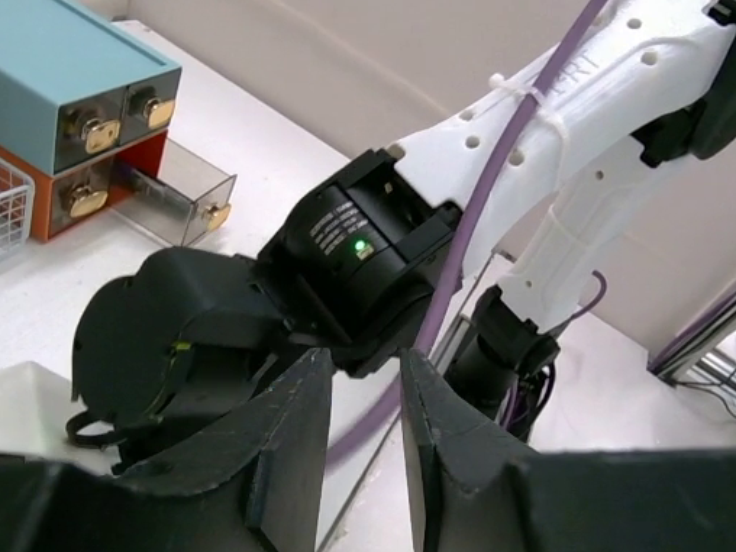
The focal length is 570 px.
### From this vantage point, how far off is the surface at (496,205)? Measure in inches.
It's about 10.5 inches away.

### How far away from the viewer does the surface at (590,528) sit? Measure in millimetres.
Roughly 31 millimetres from the viewpoint.

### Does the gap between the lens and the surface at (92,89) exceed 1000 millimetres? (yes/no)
No

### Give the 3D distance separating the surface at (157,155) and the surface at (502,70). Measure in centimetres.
Close to 45.8 centimetres.

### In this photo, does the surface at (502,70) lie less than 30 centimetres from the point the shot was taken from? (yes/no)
No

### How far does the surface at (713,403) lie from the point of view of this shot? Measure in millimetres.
The camera is 803 millimetres from the surface at (713,403).

